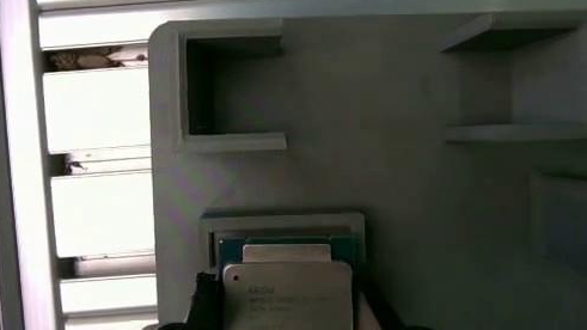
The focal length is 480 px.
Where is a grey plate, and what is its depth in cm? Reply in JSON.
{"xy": [286, 309], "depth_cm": 15.3}
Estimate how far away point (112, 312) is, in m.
0.18
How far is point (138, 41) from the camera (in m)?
0.18
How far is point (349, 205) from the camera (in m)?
0.17
